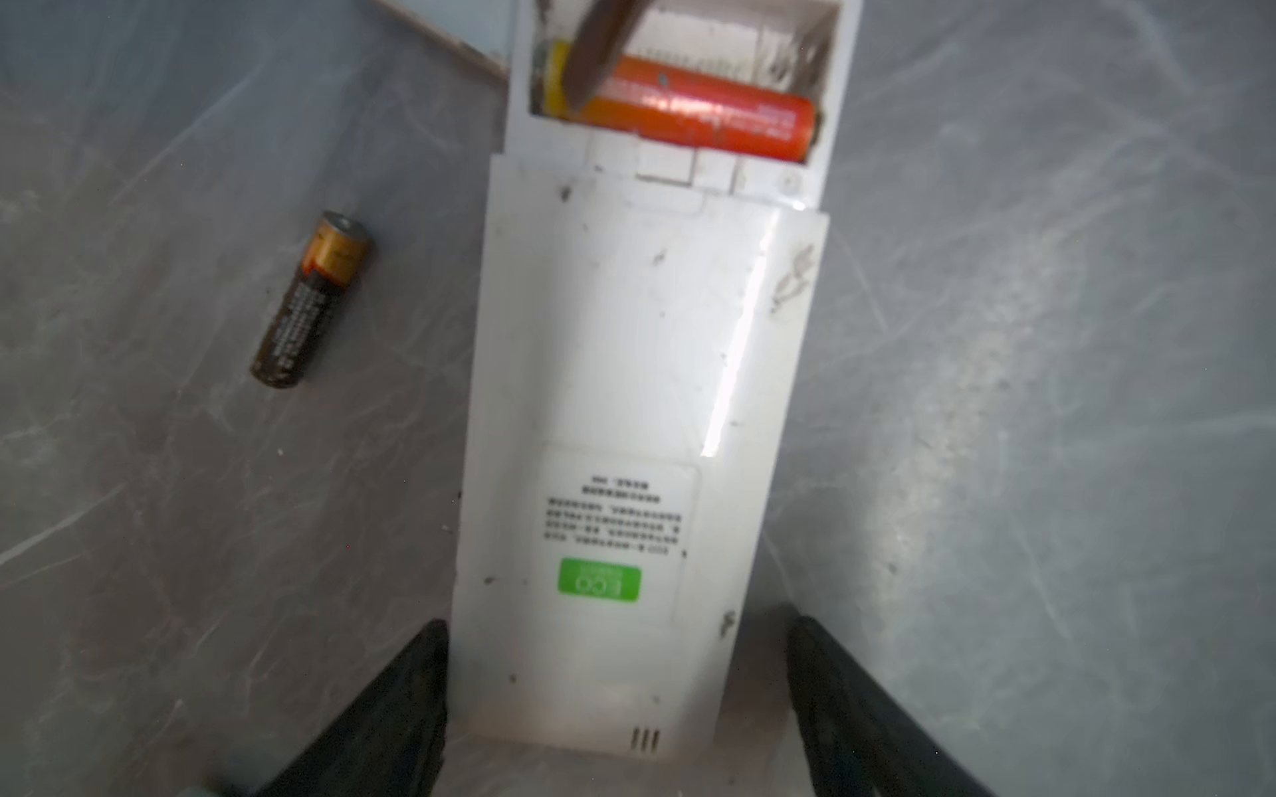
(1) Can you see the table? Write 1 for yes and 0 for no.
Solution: 1
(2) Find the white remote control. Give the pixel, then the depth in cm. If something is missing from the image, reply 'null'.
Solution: (635,386), 7 centimeters
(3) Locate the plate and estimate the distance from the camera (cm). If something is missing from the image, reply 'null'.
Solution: null
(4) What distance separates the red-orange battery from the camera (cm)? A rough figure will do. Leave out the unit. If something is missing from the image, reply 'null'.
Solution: 7
